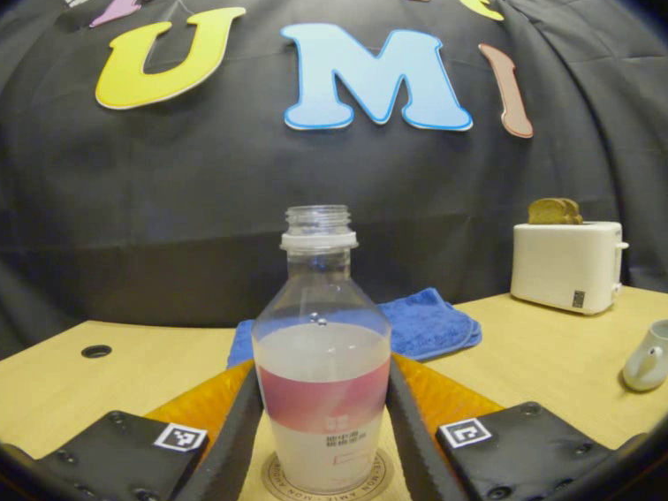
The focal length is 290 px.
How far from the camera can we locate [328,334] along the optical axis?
104 mm

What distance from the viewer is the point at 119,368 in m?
0.289

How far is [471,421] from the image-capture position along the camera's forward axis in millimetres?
70

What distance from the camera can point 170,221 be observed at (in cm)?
43.1

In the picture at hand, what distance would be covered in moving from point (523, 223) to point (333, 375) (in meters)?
0.636

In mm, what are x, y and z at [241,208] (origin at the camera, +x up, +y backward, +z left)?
(80, -448, 154)

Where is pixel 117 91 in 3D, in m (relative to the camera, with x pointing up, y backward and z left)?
(0.382, -0.374, 0.462)

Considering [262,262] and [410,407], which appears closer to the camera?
[410,407]

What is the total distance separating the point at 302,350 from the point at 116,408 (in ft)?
0.977

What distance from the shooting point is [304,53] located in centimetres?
42.7

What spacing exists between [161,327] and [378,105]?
0.645 meters

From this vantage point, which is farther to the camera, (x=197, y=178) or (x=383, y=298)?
(x=383, y=298)

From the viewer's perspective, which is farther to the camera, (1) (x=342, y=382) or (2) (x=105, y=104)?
(2) (x=105, y=104)

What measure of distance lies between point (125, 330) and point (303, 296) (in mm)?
537

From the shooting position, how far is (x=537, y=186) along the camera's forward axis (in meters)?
0.548

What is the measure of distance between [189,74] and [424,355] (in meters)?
0.686

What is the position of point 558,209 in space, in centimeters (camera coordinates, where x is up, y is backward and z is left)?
(7.7, -39.9, -42.3)

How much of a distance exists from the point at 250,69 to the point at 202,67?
4.10 inches

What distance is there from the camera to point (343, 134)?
0.459m

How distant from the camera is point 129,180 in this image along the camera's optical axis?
0.408 m

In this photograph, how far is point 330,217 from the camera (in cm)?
11.3
